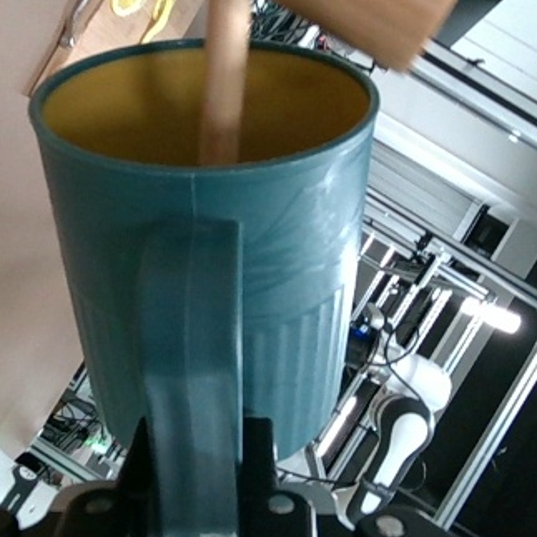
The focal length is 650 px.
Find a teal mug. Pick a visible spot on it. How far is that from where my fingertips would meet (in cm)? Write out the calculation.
Where the fingertips would meet: pixel (204, 451), depth ≈ 16.4 cm
Teal mug: pixel (211, 275), depth ≈ 11.6 cm
Ahead = object depth - fingertip depth = 11.6 - 16.4 = -4.8 cm
Right of the fingertips ≈ 0.4 cm
Down from the fingertips ≈ -5.0 cm
Distance = √(ahead² + right² + down²) = √((-4.8)² + 0.4² + (-5.0)²) = 6.9 cm
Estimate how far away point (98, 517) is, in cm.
11.2
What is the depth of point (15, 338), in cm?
113.1
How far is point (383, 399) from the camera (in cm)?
126.4
